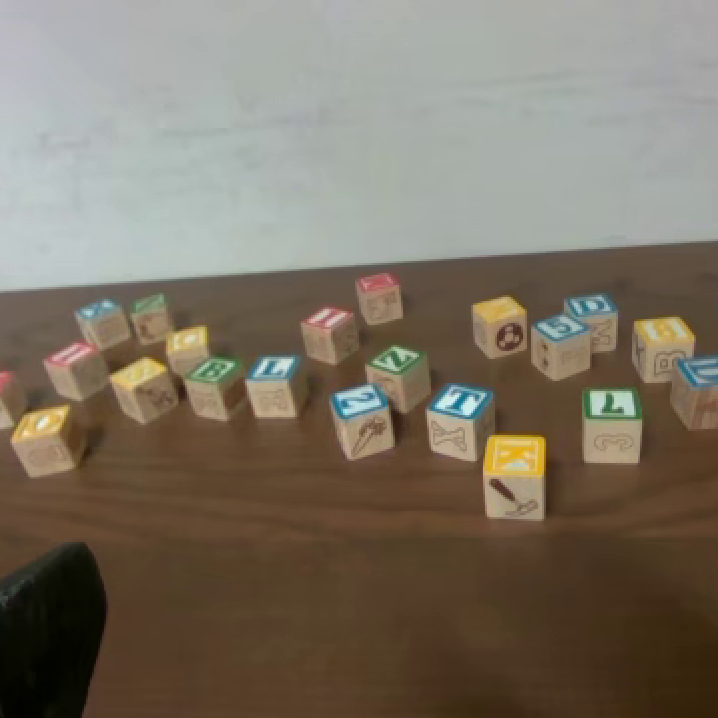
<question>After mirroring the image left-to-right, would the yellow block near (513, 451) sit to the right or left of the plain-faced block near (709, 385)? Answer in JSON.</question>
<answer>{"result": "right"}</answer>
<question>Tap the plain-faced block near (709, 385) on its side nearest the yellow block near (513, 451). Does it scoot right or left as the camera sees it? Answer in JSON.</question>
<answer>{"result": "right"}</answer>
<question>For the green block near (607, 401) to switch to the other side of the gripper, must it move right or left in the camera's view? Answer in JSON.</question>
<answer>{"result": "left"}</answer>
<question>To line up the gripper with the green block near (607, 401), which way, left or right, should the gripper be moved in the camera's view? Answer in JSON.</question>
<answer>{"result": "right"}</answer>
